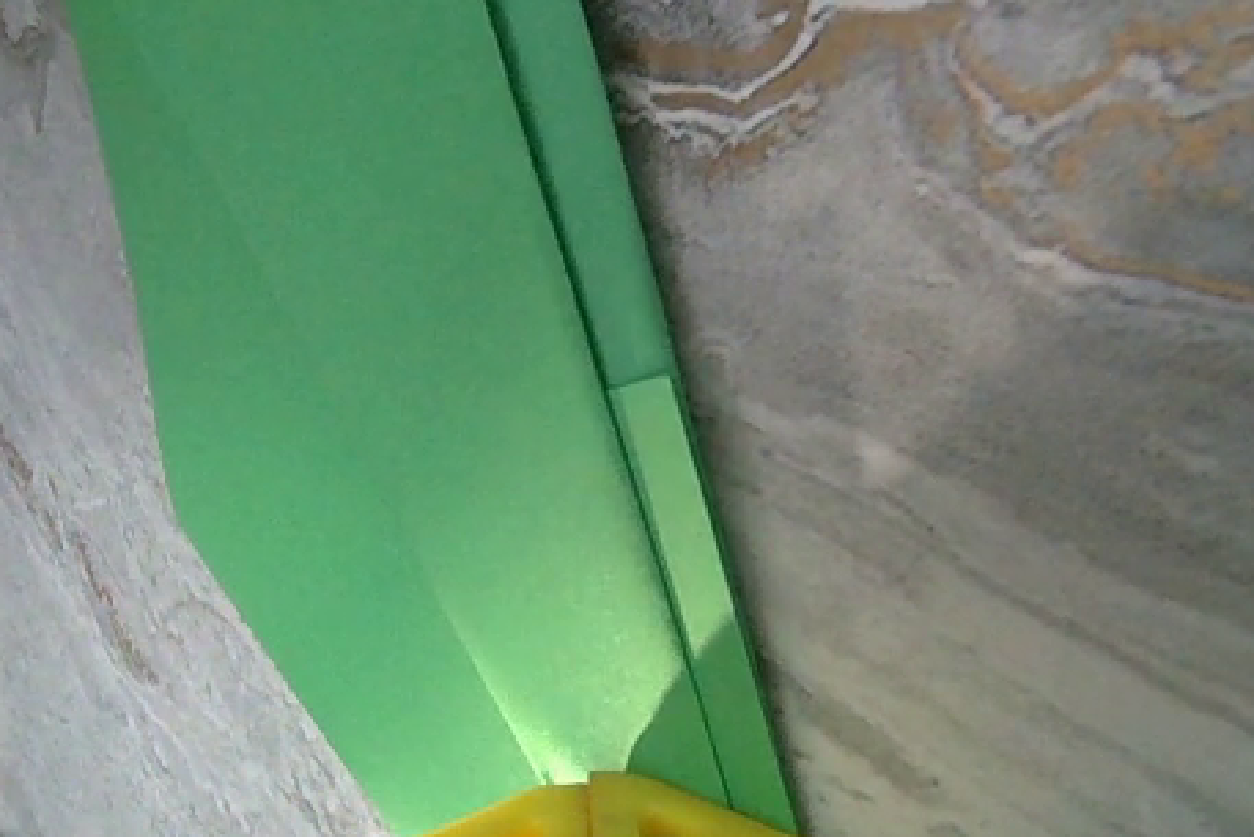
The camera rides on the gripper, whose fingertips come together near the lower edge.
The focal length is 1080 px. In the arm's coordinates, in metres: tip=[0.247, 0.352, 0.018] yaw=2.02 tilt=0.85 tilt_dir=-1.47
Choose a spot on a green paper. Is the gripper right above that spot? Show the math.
Green paper: pixel (401, 484)
Going straight down, the gripper lands at: (619, 820)
Gap right in the image ≈ -0.027 m
Gap up in the image ≈ 0.027 m
Image right, in the arm's axes = (cos(yaw), sin(yaw)) = (cos(2.02), sin(2.02)) = (-0.434, 0.901)
Image up, in the arm's axes = (-sin(yaw), cos(yaw)) = (-0.901, -0.434)
Move = gap right · image right + gap up · image up = -0.027 · (-0.434, 0.901) + 0.027 · (-0.901, -0.434) = (-0.013, -0.036) m
Target = tip + move = (0.247, 0.352) + (-0.013, -0.036) = (0.234, 0.316) m
Length of the move = √((-0.013)² + (-0.036)²) = 0.038 m
Lined up (within 0.02 m)? 0.038 ≥ 0.02, so no
